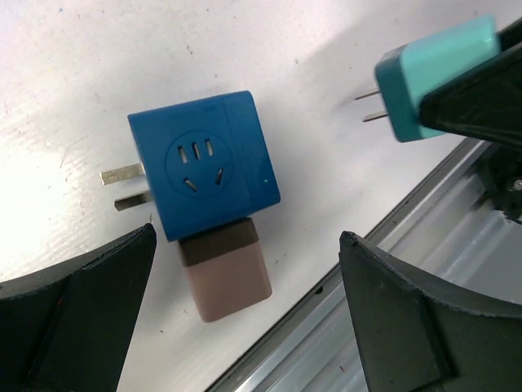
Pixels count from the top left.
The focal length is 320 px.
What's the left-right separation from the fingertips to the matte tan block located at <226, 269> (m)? Left by 0.011 m
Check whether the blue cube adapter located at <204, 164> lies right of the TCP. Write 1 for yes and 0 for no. 0
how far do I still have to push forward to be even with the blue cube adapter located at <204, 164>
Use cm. About 2.4 cm
